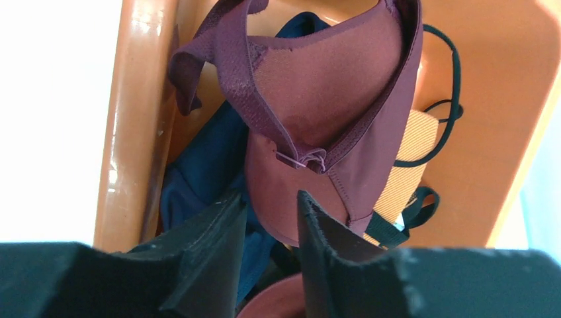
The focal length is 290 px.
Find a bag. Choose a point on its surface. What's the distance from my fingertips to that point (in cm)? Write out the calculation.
Where the fingertips would meet: pixel (269, 195), depth ≈ 14.9 cm
Bag: pixel (318, 89), depth ≈ 13.2 cm
Ahead = object depth - fingertip depth = 13.2 - 14.9 = -1.7 cm
Right of the fingertips ≈ 2.3 cm
Down from the fingertips ≈ -5.1 cm
Straight-line distance = √(ahead² + right² + down²) = √((-1.7)² + 2.3² + (-5.1)²) = 5.8 cm
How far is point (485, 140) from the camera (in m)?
0.232
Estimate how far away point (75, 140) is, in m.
0.184
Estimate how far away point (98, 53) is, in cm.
17.6
